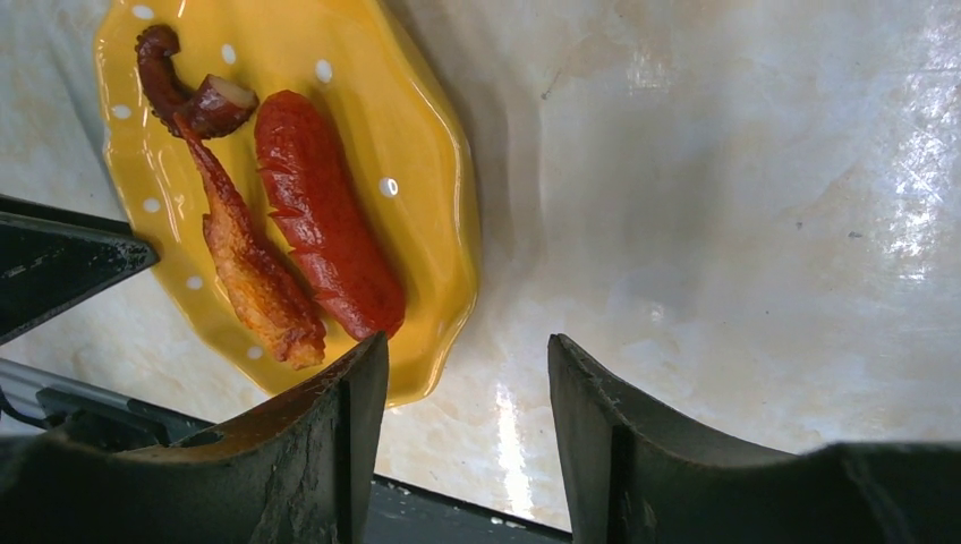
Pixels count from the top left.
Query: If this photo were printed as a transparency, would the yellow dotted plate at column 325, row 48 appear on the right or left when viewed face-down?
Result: Right
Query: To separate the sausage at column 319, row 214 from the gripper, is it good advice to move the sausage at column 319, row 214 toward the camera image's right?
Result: No
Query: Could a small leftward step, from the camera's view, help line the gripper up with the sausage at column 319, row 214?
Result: Yes
